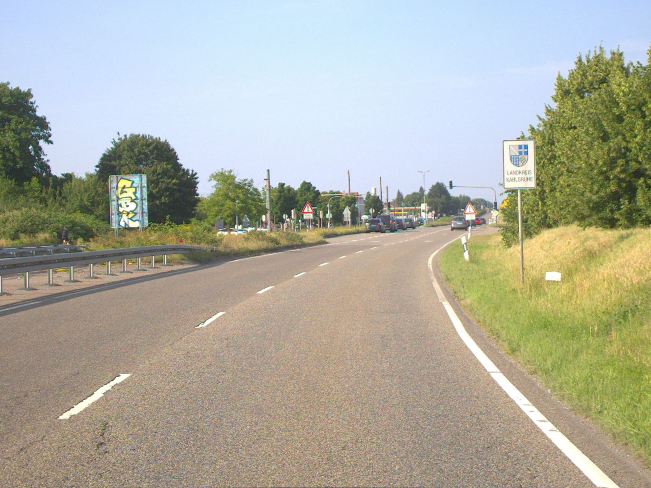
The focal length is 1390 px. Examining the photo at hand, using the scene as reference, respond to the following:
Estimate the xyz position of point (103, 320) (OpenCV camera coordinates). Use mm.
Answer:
(-3234, 1107, 20255)

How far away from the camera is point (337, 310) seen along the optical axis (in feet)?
74.8

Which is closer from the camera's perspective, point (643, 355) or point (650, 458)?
point (650, 458)

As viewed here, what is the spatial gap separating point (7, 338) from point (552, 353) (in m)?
6.93

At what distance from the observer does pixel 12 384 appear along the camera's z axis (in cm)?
1262

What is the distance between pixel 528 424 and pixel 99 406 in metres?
3.42

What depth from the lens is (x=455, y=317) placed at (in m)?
21.3

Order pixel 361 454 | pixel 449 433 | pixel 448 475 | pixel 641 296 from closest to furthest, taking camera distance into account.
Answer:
pixel 448 475, pixel 361 454, pixel 449 433, pixel 641 296

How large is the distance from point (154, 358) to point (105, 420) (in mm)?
4487

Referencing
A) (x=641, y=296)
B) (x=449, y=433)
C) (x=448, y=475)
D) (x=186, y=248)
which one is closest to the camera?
(x=448, y=475)

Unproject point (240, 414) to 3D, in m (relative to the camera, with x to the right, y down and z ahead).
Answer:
(-0.66, 1.32, 10.81)

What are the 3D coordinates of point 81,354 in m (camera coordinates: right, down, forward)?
(-2.67, 1.21, 15.29)

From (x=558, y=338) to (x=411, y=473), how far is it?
24.3ft

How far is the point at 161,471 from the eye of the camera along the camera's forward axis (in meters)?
8.45

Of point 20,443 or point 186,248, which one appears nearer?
point 20,443

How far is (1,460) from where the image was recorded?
8.80m

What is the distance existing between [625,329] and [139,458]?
8579 mm

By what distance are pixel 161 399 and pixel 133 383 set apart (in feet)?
3.47

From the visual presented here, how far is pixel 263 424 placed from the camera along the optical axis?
1039 cm

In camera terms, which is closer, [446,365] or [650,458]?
[650,458]

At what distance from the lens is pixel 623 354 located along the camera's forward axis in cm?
1417

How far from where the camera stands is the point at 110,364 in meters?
14.4

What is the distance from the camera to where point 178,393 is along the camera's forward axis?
1207 centimetres
